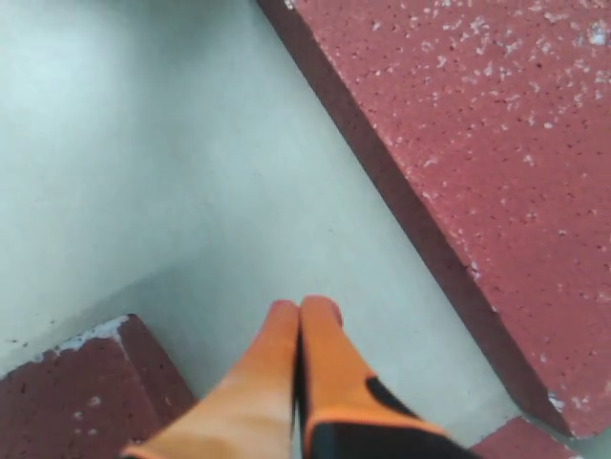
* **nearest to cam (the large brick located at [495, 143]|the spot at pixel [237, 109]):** the large brick located at [495, 143]
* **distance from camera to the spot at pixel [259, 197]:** 22.4 cm
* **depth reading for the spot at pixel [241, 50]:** 23.4 cm
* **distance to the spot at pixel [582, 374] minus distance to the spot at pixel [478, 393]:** -4.5 cm
